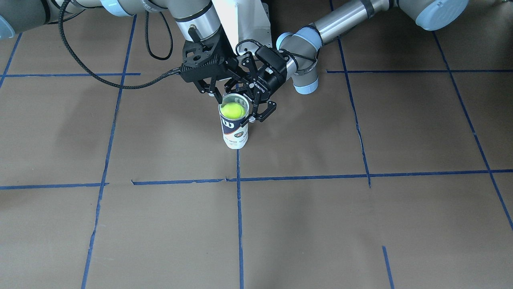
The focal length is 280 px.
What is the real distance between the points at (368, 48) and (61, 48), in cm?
114.5
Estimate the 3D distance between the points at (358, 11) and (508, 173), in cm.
70.2
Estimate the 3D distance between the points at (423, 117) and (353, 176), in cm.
35.8
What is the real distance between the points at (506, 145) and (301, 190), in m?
0.717
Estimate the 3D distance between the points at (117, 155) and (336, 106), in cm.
72.9
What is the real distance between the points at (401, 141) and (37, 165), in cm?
113.9
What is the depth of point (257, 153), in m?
0.873
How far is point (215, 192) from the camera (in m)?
0.815
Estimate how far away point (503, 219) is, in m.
0.815
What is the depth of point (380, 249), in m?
0.766
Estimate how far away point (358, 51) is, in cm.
106.4
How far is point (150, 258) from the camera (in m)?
0.736
